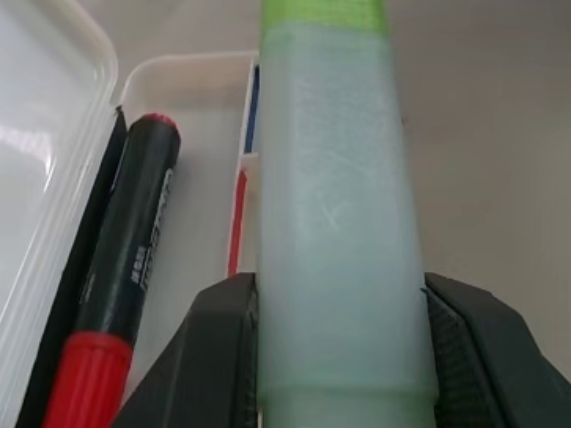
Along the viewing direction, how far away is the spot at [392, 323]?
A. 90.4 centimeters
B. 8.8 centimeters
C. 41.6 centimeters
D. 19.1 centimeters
B
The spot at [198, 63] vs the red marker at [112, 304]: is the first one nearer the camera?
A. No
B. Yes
A
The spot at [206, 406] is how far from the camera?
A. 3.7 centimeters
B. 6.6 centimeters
B
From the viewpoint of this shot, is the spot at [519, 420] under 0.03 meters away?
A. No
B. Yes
A
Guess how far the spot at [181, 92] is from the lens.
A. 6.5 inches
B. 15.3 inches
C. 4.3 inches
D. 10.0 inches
D
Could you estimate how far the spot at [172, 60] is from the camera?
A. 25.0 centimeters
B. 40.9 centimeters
A
